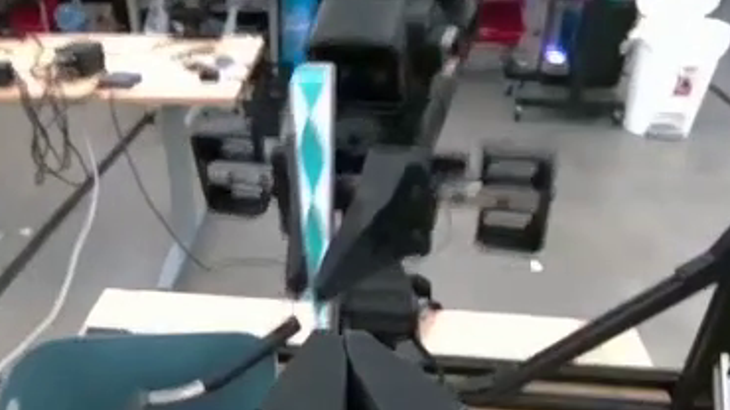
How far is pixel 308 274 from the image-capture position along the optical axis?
0.884ft

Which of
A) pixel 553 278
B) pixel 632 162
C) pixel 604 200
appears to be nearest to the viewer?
pixel 553 278

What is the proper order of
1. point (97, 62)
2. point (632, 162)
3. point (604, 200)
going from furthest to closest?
point (632, 162) > point (604, 200) > point (97, 62)

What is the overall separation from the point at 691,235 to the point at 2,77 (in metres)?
2.780

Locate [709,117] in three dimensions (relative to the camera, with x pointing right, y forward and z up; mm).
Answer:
(2038, 4144, 513)

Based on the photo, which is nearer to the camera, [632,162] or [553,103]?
[632,162]

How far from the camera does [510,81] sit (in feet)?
14.833

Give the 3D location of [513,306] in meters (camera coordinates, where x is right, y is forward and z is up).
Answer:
(0.537, 2.405, -0.376)

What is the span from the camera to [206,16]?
8.323ft

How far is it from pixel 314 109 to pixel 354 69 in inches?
2.66

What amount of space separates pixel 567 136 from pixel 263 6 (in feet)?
6.144

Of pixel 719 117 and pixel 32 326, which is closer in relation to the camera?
pixel 32 326

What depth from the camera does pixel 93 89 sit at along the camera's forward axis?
1.935 meters

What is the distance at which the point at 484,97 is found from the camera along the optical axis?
4.341 metres

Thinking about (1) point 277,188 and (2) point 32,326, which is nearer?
(1) point 277,188

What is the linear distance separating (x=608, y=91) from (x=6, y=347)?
357.2 centimetres

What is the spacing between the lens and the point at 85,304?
2.263 metres

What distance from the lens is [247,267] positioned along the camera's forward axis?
8.318 ft

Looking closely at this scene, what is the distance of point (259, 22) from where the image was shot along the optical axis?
383.3 centimetres

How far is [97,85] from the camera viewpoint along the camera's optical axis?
6.466 ft

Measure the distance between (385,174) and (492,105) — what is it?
159.93 inches

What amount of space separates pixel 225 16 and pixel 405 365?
3.110 meters

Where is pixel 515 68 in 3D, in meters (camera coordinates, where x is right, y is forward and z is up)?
(0.969, 4.429, 0.891)
